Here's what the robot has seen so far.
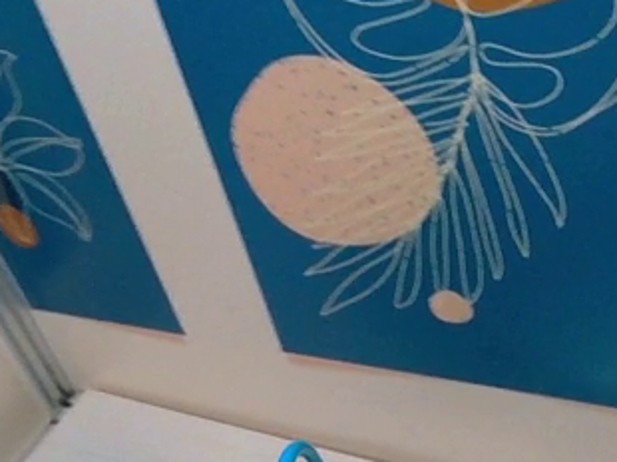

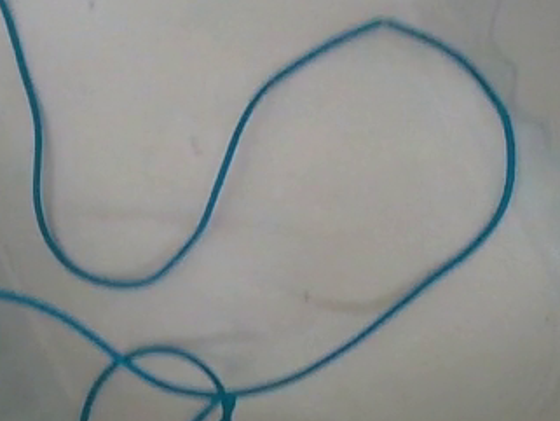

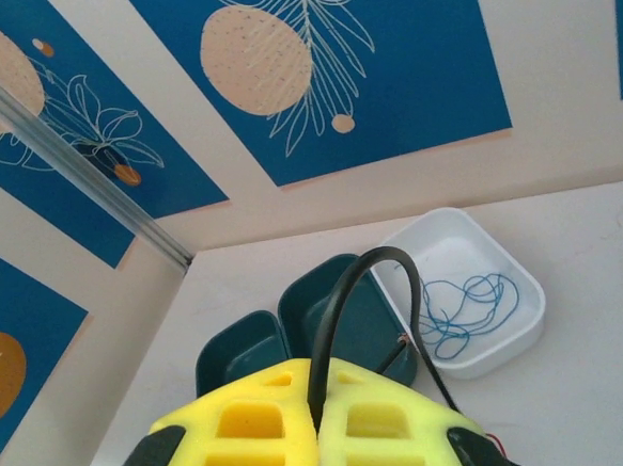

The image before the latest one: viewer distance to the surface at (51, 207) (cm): 18.4
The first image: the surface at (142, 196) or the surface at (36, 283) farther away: surface at (36, 283)
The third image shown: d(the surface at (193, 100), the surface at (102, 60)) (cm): 15.6
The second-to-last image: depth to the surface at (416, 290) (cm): 17.1
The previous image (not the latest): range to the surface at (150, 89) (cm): 18.1
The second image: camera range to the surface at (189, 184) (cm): 17.9
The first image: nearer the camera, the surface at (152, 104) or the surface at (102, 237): surface at (152, 104)
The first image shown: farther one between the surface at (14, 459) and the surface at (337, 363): surface at (14, 459)
